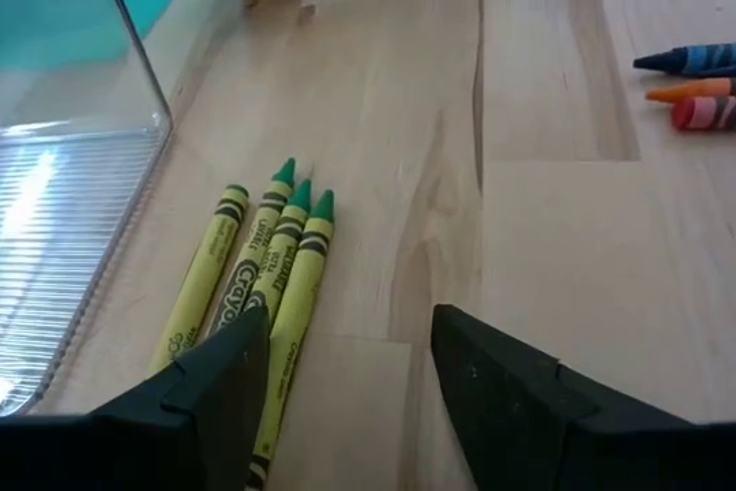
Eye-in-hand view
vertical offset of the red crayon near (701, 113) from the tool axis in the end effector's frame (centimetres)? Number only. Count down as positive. -4.9
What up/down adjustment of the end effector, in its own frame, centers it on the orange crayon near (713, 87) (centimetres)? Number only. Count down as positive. -5.6
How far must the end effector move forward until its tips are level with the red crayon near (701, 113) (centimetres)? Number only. 3.4
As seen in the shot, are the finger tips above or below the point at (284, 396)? Above.
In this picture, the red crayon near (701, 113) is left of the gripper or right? right
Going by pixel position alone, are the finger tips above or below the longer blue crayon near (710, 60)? Below.
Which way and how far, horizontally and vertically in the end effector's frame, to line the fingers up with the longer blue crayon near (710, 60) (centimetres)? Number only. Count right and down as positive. [11.2, -6.4]
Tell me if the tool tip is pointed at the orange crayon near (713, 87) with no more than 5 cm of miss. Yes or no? No.
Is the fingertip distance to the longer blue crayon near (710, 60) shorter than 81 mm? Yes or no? No.
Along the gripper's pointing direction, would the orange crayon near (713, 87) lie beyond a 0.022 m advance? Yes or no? Yes.
